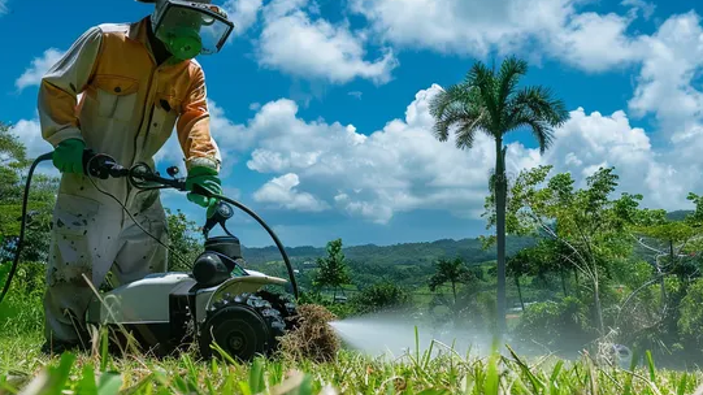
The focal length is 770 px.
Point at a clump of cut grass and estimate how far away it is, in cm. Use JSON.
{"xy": [312, 335], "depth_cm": 273.3}
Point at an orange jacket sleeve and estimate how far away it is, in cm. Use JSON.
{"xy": [68, 89], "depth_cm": 289.3}
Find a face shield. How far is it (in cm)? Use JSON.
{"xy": [190, 27], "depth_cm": 294.5}
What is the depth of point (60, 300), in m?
3.260
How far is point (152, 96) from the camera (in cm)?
315.0
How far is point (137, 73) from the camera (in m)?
3.063
